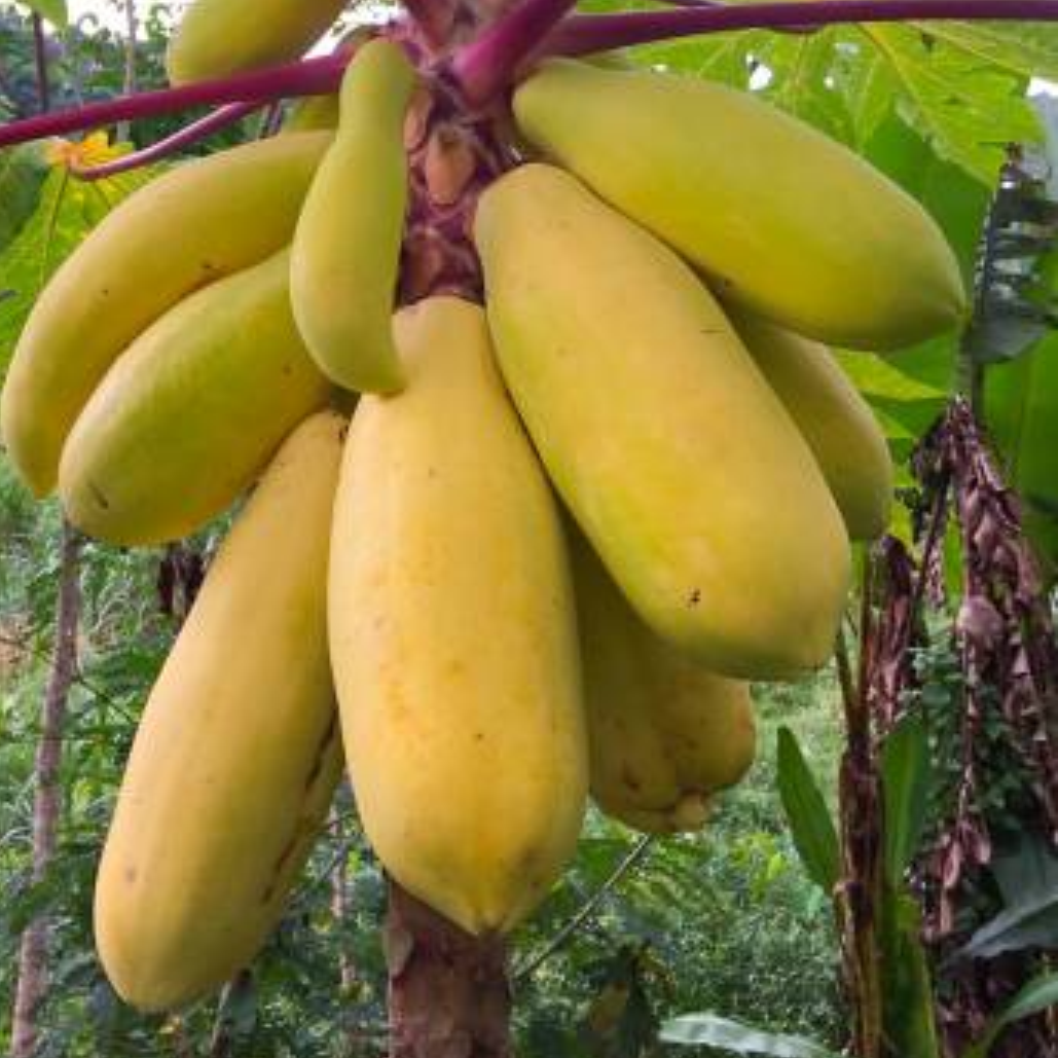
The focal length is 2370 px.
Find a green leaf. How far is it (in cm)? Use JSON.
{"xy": [908, 1007], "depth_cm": 274.3}
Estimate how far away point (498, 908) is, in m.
1.078
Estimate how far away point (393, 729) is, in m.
1.083
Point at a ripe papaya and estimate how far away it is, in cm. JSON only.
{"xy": [454, 636], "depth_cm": 109.5}
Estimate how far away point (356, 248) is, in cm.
117.9
